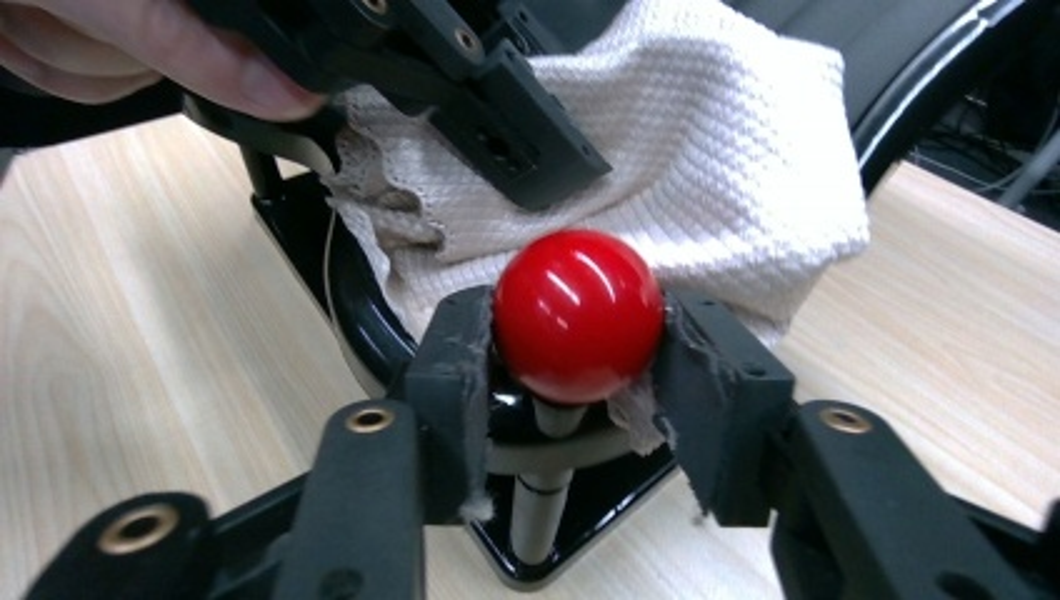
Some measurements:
Guess how far the red knob is from the lens.
A) 0.081 m
B) 0.039 m
=> A)
narrower than 0.01 m, the red knob?
A) Yes
B) No
=> B)
